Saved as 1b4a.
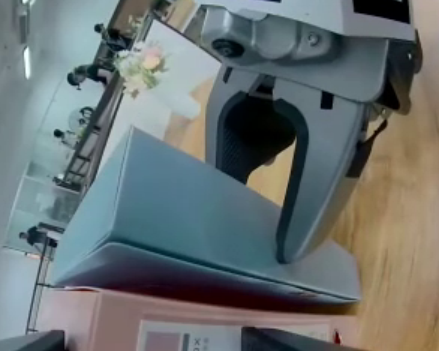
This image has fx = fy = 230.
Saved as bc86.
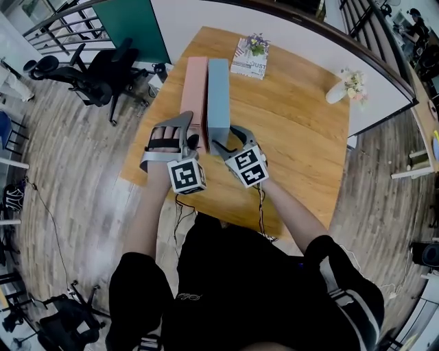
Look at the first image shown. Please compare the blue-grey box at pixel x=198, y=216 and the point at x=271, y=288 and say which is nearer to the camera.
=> The blue-grey box at pixel x=198, y=216
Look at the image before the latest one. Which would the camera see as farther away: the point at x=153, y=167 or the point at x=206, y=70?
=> The point at x=206, y=70
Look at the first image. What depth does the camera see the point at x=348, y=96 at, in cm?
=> 9.6cm
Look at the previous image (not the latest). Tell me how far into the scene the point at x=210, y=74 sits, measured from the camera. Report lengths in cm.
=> 122.9cm
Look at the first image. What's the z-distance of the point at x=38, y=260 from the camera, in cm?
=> 415.3cm
